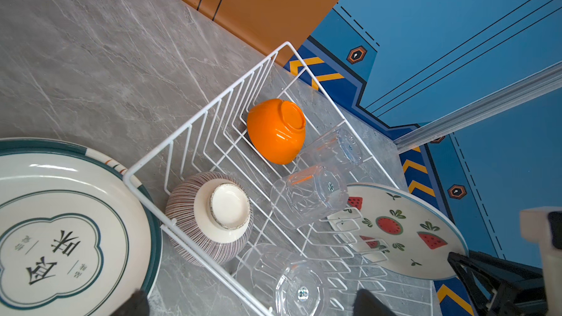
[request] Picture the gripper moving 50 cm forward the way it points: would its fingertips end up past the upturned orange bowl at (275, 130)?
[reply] yes
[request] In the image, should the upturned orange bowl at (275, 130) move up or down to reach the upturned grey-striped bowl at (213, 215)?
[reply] down
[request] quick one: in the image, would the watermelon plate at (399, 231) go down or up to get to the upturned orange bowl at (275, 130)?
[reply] up
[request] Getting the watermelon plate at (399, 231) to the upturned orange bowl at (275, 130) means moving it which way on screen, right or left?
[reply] left
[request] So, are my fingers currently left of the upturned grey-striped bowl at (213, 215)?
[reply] no
